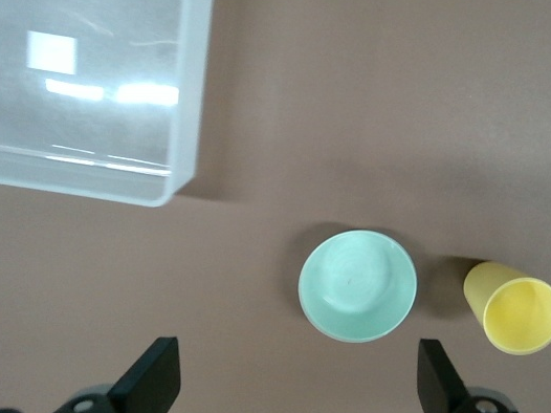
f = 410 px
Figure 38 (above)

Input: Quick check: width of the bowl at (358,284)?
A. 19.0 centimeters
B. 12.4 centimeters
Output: B
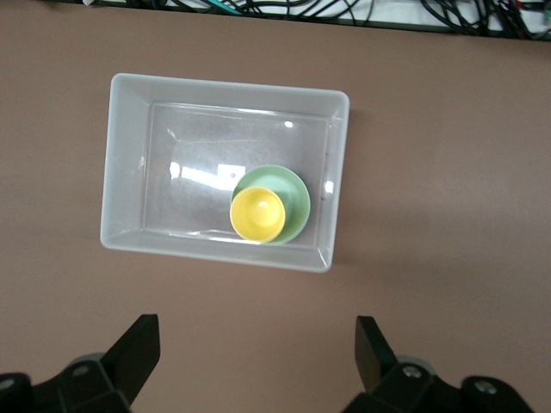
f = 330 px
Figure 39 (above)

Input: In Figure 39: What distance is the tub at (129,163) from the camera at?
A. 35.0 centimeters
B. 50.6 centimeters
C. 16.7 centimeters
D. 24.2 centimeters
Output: B
